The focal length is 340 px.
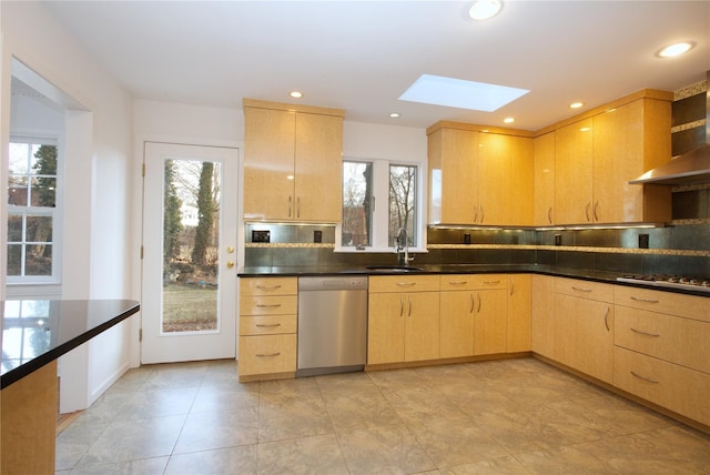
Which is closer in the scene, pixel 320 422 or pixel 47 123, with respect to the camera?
pixel 320 422

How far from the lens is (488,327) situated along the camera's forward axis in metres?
3.41

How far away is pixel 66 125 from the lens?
2.40 metres

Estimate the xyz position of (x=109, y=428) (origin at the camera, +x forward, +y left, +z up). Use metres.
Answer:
(2.15, 1.56, -1.21)

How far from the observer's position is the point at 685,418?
228 centimetres

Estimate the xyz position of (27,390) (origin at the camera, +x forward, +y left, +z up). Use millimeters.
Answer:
(1044, 1010, -470)

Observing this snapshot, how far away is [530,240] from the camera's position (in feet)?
13.9

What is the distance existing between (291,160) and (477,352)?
2625mm

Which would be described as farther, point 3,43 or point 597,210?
point 597,210

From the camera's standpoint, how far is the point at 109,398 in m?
2.54

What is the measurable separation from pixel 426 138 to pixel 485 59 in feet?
5.08

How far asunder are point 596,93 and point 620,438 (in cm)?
263

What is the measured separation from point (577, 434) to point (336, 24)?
2951 mm

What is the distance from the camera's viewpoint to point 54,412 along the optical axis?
1.17 metres

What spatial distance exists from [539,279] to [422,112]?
6.78ft

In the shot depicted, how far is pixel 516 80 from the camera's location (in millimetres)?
2688

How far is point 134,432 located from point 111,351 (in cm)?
96

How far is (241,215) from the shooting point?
337cm

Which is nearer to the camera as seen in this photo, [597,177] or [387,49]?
[387,49]

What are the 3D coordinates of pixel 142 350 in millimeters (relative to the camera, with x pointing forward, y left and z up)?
(3201, 2007, -1064)

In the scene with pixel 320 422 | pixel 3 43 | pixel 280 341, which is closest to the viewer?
pixel 3 43

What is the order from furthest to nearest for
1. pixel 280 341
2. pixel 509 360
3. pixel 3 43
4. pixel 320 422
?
pixel 509 360, pixel 280 341, pixel 320 422, pixel 3 43

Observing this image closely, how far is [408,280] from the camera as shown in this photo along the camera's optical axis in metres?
3.19
